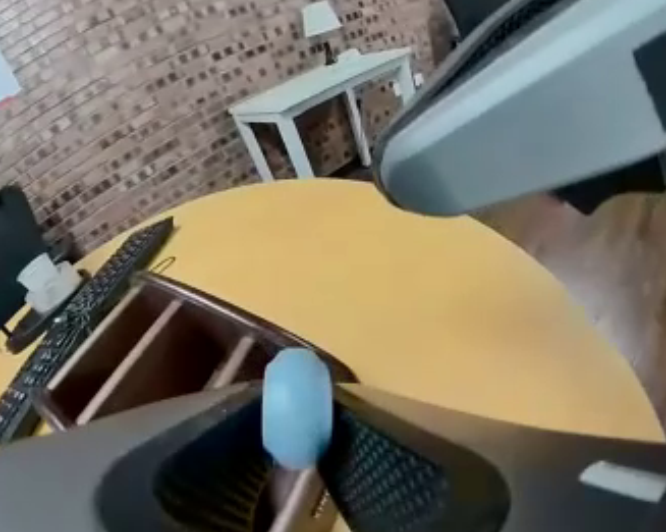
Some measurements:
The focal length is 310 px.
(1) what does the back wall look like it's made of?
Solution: brick
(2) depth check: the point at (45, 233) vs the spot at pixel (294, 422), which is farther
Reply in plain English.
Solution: The point at (45, 233) is farther.
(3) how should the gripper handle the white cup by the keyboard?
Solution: Grip it gently and keep it upright in case there's liquid in it.
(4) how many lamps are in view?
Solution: There is one lamp, on the white table at the back.
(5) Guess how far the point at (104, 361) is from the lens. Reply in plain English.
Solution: The depth is 167 millimeters.
